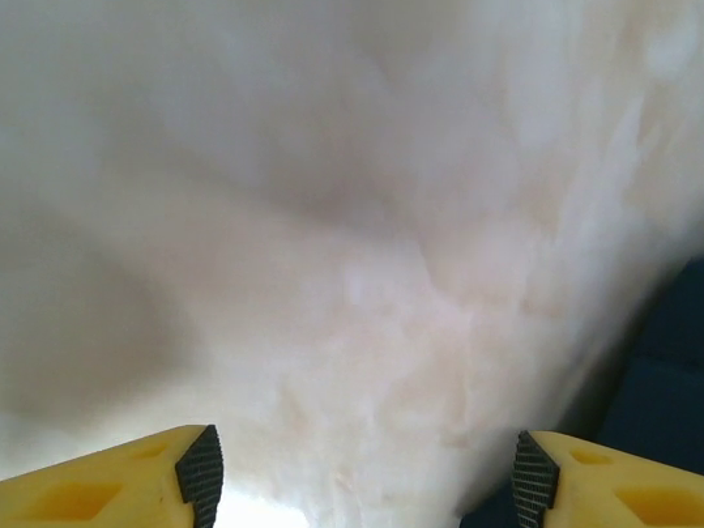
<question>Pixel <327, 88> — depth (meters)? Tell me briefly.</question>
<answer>Estimated at 0.109 m.</answer>
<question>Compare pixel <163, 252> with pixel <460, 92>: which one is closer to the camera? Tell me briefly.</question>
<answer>Pixel <163, 252> is nearer.</answer>
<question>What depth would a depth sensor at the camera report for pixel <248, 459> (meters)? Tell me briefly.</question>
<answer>Its depth is about 0.119 m.</answer>
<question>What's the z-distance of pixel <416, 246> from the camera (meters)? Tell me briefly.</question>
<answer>Estimated at 0.127 m.</answer>
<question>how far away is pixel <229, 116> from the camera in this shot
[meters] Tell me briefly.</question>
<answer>Maybe 0.101 m.</answer>
